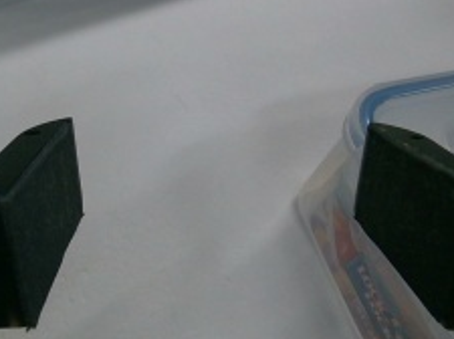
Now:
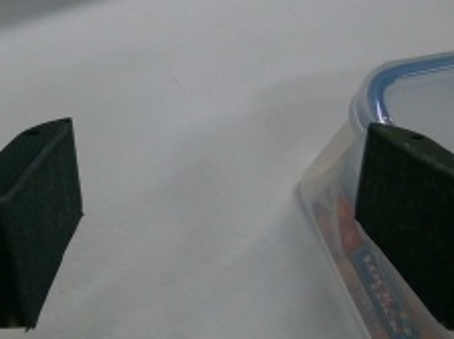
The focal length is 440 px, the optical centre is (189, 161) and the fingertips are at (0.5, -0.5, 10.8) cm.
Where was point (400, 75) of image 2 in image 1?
[392, 95]
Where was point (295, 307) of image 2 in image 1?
[293, 316]
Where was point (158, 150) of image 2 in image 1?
[159, 164]
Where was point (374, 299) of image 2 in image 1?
[368, 308]
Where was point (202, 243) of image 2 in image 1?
[203, 253]
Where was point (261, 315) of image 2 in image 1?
[260, 323]
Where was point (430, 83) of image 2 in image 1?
[417, 105]
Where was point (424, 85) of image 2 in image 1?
[415, 105]
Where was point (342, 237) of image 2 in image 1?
[337, 248]
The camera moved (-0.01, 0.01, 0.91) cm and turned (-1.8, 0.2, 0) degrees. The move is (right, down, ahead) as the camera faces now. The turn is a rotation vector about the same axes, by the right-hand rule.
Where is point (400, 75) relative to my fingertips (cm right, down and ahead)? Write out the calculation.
Same point in image 1: (392, 95)
Lens distortion: small
With the camera's turn undone = (392, 95) rotated by (1.8, -0.2, 0) degrees = (391, 81)
Parallax in x = 391 - 400 = -9 px, too small to triangulate
Depth ≈ 13.7 cm
Right of the camera = (x - centre x) × depth / focal length = (400 - 189) × 13.7 / 440 = 6.6 cm
Down from the camera = (y - centre y) × depth / focal length = (75 - 161) × 13.7 / 440 = -2.7 cm
From the fingertips = (right, down, depth) - fingertips = (6.6, -2.7, 13.7) - (0.5, -0.5, 10.8) = (6.1, -2.2, 2.9) cm
Between the fingers? no
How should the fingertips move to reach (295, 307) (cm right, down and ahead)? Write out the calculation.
Same point in image 1: (293, 316)
Lens distortion: small
With the camera's turn undone = (293, 316) rotated by (1.8, -0.2, 0) degrees = (290, 301)
Parallax in y = 301 - 307 = -6 px, too small to triangulate
Depth ≈ 16.6 cm
Right of the camera = (x - centre x) × depth / focal length = (295 - 189) × 16.6 / 440 = 4.0 cm
Down from the camera = (y - centre y) × depth / focal length = (307 - 161) × 16.6 / 440 = 5.5 cm
From the fingertips = (right, down, depth) - fingertips = (4.0, 5.5, 16.6) - (0.5, -0.5, 10.8) = (3.5, 6.0, 5.8) cm
Between the fingers? no
